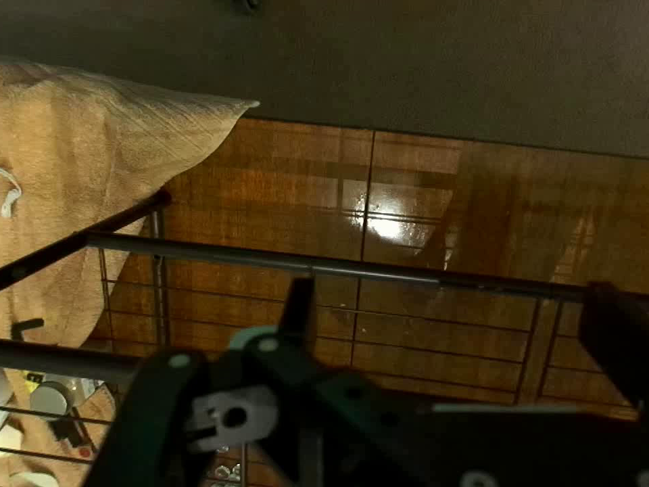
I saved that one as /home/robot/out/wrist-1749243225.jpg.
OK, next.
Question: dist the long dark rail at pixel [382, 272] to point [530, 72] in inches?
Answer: 9.9

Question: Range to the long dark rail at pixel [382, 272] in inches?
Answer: 15.3

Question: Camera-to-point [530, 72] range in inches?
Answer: 18.3

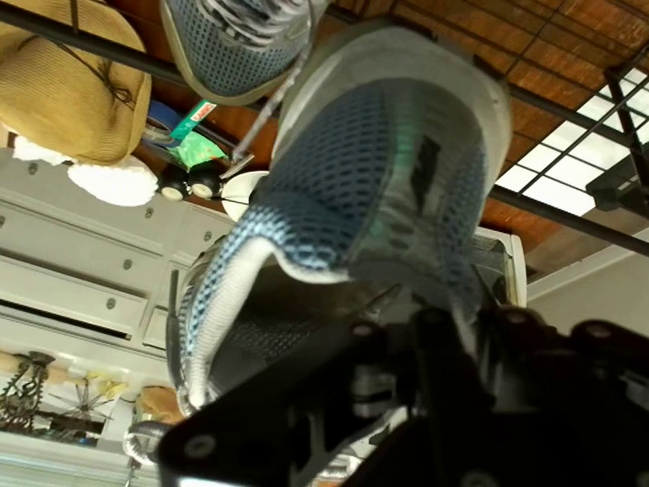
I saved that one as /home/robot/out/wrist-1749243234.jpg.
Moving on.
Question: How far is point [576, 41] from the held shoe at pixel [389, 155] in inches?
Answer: 26.0

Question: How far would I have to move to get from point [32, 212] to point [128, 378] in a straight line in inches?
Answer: 27.4

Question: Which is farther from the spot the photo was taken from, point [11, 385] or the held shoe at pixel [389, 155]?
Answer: point [11, 385]

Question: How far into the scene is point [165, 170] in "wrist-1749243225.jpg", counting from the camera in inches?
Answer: 21.9

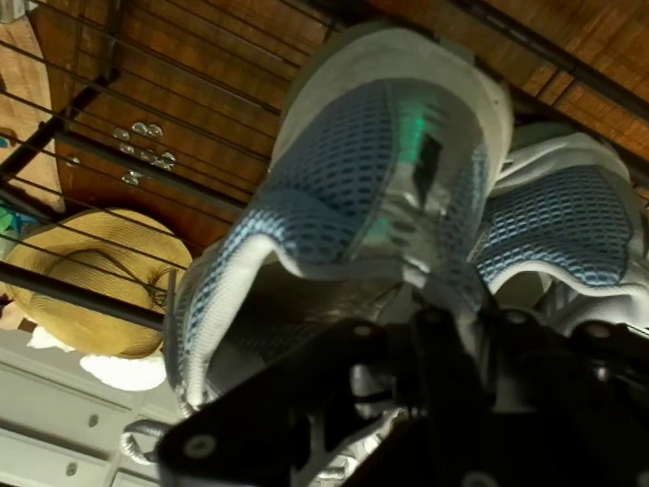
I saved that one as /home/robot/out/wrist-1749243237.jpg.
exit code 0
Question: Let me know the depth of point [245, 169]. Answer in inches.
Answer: 26.7

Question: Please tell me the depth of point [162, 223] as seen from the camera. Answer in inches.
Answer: 29.8

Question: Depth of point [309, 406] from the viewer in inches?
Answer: 3.9

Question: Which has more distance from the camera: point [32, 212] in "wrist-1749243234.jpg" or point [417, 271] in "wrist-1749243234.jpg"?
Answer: point [32, 212] in "wrist-1749243234.jpg"

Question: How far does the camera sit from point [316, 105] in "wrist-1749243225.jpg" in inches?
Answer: 20.2

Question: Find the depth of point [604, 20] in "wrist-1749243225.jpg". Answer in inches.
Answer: 17.3

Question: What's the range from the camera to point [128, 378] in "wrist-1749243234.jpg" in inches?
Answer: 71.8

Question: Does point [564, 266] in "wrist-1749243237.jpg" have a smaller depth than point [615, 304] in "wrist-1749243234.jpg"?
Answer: Yes

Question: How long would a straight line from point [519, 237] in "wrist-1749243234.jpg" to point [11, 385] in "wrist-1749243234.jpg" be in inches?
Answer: 69.3

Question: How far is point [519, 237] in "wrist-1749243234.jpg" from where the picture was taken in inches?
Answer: 41.5

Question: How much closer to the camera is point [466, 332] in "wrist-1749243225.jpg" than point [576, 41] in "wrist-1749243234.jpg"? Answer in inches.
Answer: 3.6

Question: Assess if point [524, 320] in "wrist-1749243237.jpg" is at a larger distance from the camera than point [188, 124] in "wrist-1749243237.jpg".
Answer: No

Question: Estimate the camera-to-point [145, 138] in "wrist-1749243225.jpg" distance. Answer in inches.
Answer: 21.1

